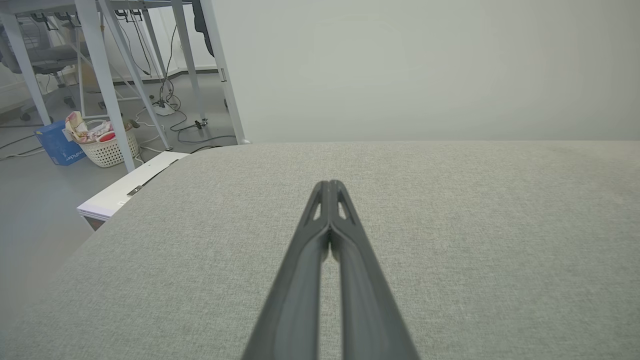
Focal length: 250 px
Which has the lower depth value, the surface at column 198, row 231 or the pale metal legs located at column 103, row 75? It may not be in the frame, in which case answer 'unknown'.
The surface at column 198, row 231.
